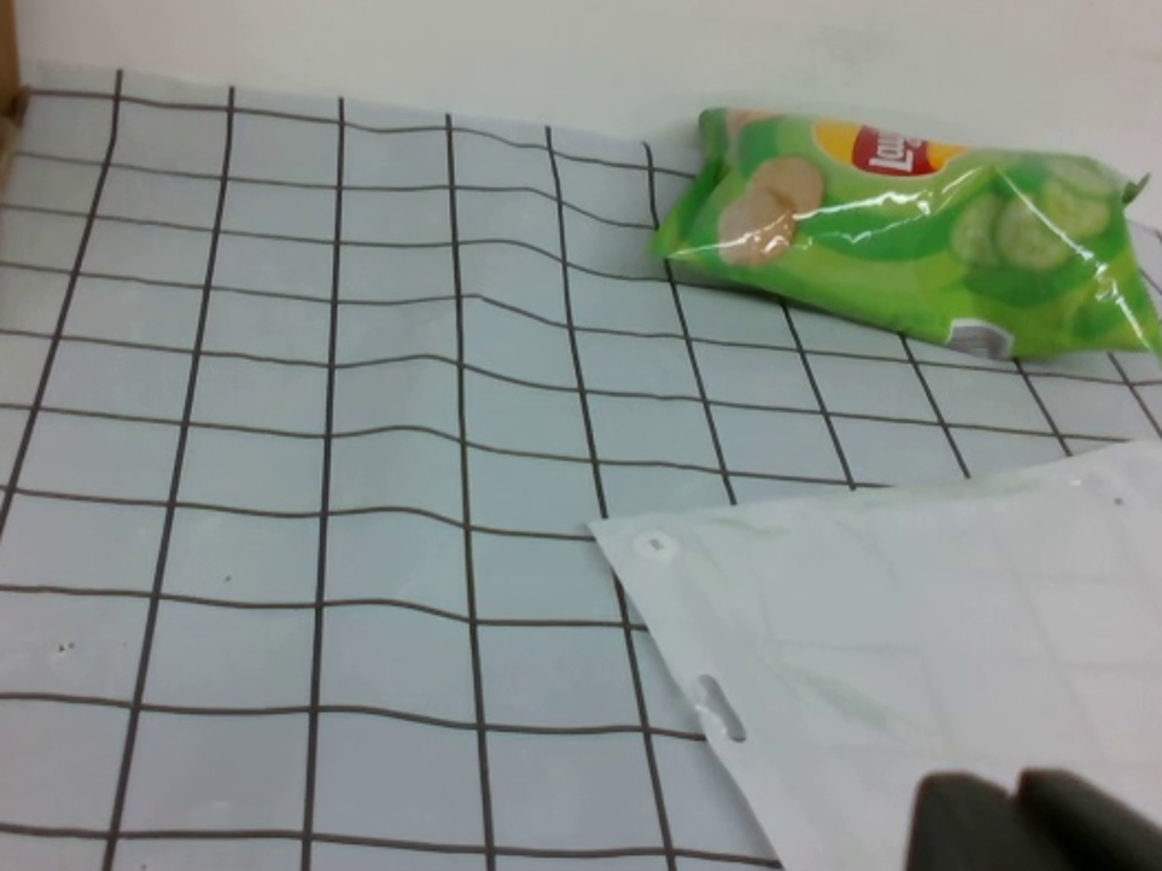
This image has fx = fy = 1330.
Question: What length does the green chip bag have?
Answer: 20.9 centimetres

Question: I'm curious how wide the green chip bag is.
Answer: 8.6 centimetres

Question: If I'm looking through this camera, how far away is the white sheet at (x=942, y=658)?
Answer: 46.8 centimetres

